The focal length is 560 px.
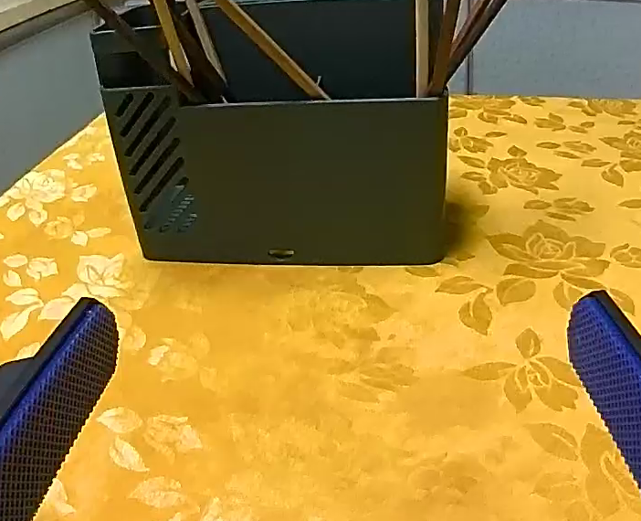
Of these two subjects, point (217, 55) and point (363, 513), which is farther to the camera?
point (217, 55)

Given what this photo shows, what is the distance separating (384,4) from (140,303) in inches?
9.41

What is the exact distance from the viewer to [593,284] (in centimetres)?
32.4

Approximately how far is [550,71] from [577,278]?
79.4 cm

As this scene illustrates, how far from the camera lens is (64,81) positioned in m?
1.042

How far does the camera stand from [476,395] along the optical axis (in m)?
0.271

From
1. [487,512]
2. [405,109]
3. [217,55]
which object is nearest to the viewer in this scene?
[487,512]

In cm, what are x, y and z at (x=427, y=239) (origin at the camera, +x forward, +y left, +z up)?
(34.9, -6.7, 1.2)

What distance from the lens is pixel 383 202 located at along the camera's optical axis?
33.6cm

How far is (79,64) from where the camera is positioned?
1.083 metres

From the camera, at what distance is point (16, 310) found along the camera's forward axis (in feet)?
1.134

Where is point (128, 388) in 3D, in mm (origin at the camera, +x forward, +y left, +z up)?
(291, 104, -73)

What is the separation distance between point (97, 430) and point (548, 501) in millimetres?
216

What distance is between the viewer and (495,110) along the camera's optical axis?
1.804 ft

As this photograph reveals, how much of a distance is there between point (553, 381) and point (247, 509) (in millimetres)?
161

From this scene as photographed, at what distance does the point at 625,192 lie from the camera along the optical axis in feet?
1.318

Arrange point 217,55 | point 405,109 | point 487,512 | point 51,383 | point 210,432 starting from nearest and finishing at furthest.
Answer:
1. point 51,383
2. point 487,512
3. point 210,432
4. point 405,109
5. point 217,55

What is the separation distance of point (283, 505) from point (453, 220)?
0.242 meters

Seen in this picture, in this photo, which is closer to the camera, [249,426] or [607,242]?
[249,426]

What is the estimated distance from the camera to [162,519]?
0.739 feet

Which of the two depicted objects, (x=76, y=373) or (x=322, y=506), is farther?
(x=322, y=506)

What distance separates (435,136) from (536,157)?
0.200 m

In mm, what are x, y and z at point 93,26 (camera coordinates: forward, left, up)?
(1108, 518, 502)
